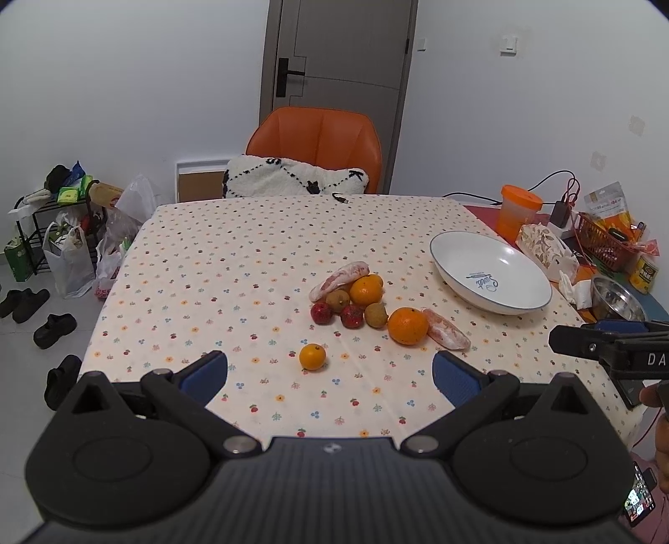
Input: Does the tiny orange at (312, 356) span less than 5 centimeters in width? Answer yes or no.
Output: Yes.
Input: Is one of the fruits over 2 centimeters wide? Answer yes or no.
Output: Yes.
